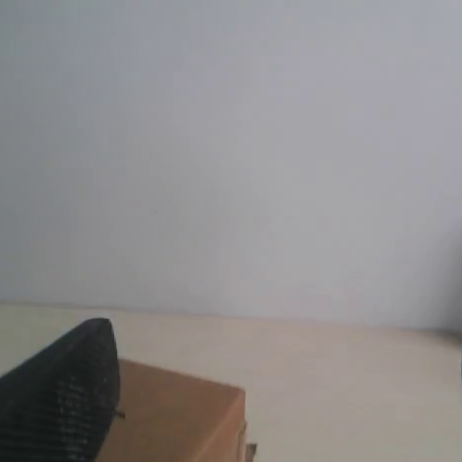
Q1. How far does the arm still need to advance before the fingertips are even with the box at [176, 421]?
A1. 191 millimetres.

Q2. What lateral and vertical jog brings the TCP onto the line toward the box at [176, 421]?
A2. 79 millimetres to the left, 203 millimetres down.

